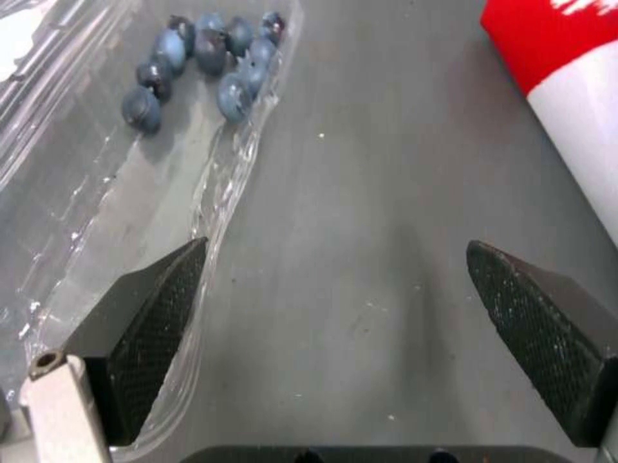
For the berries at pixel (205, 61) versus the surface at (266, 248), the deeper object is the berries at pixel (205, 61).
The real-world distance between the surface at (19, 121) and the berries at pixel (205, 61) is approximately 11.1 cm.
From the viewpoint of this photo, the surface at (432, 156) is 18.0 cm away.
